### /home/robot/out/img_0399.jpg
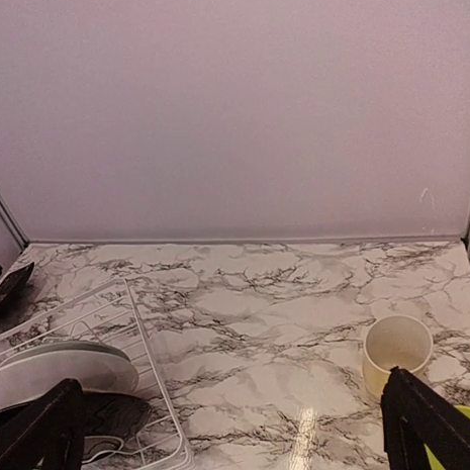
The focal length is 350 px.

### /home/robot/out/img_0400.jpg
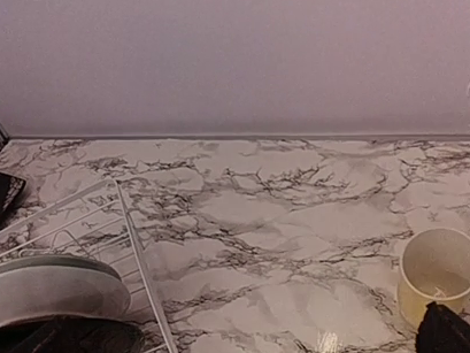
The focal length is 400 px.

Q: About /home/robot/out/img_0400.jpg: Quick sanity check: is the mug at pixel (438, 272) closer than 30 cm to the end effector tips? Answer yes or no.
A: no
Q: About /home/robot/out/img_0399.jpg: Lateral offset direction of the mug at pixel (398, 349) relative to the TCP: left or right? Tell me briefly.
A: right
